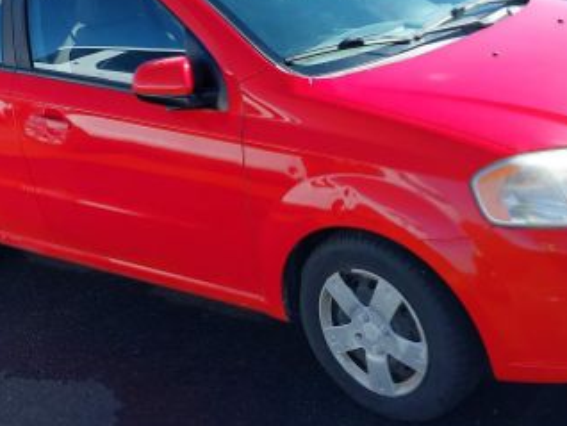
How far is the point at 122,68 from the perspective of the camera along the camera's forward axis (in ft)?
12.2

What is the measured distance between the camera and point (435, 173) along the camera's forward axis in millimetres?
2876

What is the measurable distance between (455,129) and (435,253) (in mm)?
372

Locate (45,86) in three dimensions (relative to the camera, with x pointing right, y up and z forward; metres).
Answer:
(-0.94, 0.50, 3.94)

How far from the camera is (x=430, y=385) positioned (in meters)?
3.14

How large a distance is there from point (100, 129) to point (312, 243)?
0.99 m

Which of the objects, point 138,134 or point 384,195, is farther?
point 138,134

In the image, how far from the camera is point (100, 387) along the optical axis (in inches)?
153

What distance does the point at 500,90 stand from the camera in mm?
3078

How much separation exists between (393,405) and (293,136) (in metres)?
0.95

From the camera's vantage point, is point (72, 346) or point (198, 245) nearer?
point (198, 245)

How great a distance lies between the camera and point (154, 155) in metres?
3.57

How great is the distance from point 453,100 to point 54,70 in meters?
1.72

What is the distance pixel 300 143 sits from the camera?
10.3 feet

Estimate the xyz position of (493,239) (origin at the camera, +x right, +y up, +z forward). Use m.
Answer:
(0.60, -0.08, 2.81)

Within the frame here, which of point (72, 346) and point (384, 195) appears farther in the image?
point (72, 346)

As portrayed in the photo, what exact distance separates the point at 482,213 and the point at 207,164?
104cm

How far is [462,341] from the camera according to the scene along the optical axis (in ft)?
9.91

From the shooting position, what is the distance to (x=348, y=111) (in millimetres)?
3092

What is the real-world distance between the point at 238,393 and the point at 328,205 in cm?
96

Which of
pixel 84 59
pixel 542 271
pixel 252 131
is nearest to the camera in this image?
pixel 542 271

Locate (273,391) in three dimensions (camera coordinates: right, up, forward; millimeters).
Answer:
(-35, -654, 3661)

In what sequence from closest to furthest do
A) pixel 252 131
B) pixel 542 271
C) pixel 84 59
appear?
pixel 542 271, pixel 252 131, pixel 84 59
